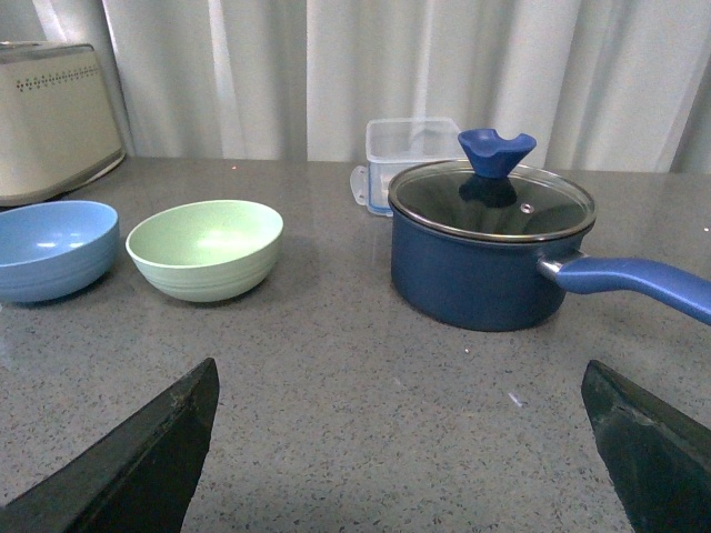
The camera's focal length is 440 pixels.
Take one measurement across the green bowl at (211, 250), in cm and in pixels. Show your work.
Real size: about 12.2 cm
Edges: (128, 250), (279, 250)
Size in the image = 279 - 128 = 151 px
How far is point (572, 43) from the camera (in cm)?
62.5
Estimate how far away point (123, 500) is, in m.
0.066
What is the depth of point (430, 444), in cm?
25.8
